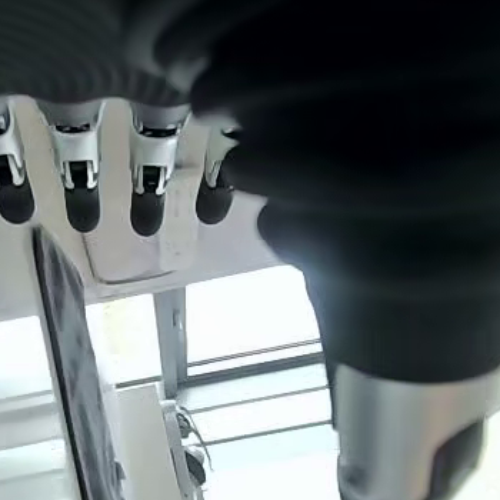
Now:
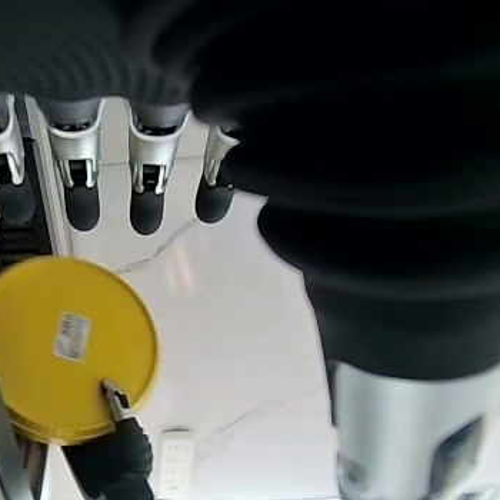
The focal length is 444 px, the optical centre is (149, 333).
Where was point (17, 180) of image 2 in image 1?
on the gripper
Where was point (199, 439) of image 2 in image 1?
hidden
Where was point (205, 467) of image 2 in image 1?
[221, 239]
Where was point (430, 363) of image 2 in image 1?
on the gripper
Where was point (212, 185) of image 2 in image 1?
on the gripper
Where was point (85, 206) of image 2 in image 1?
on the gripper
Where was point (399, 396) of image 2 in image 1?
on the gripper
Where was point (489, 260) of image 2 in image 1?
on the gripper
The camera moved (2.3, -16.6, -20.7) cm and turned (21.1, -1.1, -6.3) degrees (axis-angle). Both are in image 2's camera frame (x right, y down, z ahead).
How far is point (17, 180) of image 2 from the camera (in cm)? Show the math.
Match in image 1: it moves with the camera, so can't triangulate
Estimated depth ≈ 14.3 cm
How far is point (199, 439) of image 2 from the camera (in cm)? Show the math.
Match in image 1: hidden, so can't triangulate
Estimated depth ≈ 96.8 cm
